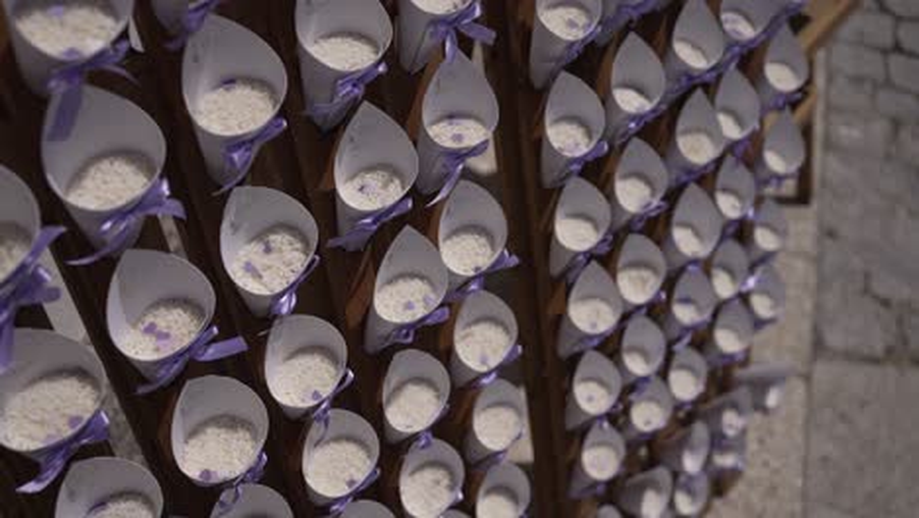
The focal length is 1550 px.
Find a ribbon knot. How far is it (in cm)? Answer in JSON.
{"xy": [195, 354], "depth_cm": 109.9}
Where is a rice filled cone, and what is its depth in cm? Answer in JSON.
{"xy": [232, 97], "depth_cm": 106.9}
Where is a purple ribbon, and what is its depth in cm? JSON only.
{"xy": [132, 220], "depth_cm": 101.9}
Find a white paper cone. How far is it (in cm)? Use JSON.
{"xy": [218, 67], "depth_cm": 106.2}
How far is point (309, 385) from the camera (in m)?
1.20
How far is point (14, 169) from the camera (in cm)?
99.1
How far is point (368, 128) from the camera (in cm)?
116.1
